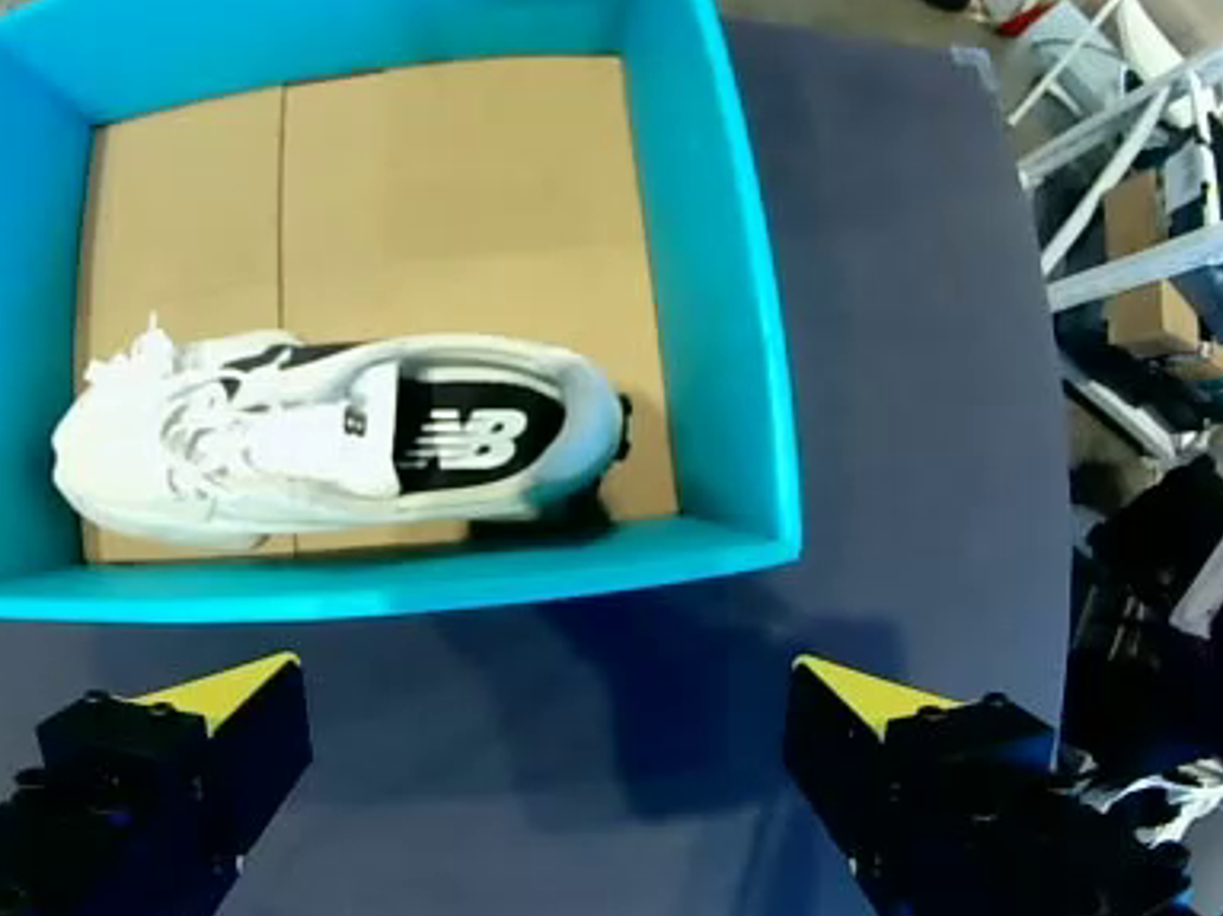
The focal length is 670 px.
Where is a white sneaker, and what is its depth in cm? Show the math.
Position in the image: (349, 435)
Edges: (337, 531), (342, 346)
Apparent span = sqrt((342 - 337)^2 + (531 - 346)^2) = 185 px
True span ≈ 7.5 cm
Distance = focal length * true span / apparent span = 670 * 7.5 / 185 = 27.2 cm
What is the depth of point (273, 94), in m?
0.359
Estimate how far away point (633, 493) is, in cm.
36.3
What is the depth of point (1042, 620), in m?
0.384
